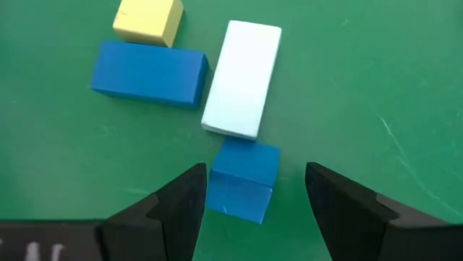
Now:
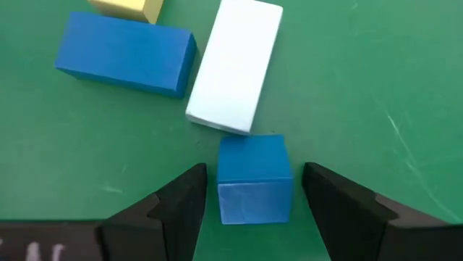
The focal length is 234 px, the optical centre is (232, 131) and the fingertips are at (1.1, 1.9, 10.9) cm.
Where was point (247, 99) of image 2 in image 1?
[253, 110]
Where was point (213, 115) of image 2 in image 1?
[225, 124]
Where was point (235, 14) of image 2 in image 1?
[240, 37]
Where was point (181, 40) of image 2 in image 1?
[195, 60]
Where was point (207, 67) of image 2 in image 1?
[219, 83]
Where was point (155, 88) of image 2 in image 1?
[175, 102]
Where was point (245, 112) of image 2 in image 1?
[252, 120]
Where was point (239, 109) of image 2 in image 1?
[246, 118]
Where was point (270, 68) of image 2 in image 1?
[272, 81]
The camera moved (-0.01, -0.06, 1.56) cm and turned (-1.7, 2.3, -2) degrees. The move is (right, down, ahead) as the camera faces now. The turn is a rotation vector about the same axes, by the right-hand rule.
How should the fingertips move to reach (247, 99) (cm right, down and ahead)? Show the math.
In image 1: (253, 110)
Lens distortion: small
With the camera's turn undone = (253, 110) rotated by (1.7, -2.3, 2) degrees = (244, 104)
Disparity in y = 104 − 99 = 5 px, too small to triangulate
Depth ≈ 9.7 cm
Right of the camera = (x − centre x) × depth / focal length = (247 − 232) × 9.7 / 234 = 0.6 cm
Down from the camera = (y − centre y) × depth / focal length = (99 − 131) × 9.7 / 234 = -1.3 cm
From the fingertips = (right, down, depth) − fingertips = (0.6, -1.3, 9.7) − (1.1, 1.9, 10.9) = (-0.5, -3.2, -1.2) cm
Between the fingers? no
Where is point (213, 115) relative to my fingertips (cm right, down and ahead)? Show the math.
In image 1: (225, 124)
Lens distortion: small
With the camera's turn undone = (225, 124) rotated by (1.7, -2.3, 2) degrees = (216, 117)
Disparity in x = 216 − 213 = 3 px, too small to triangulate
Depth ≈ 9.6 cm
Right of the camera = (x − centre x) × depth / focal length = (213 − 232) × 9.6 / 234 = -0.8 cm
Down from the camera = (y − centre y) × depth / focal length = (115 − 131) × 9.6 / 234 = -0.7 cm
From the fingertips = (right, down, depth) − fingertips = (-0.8, -0.7, 9.6) − (1.1, 1.9, 10.9) = (-1.9, -2.6, -1.3) cm
Between the fingers? no
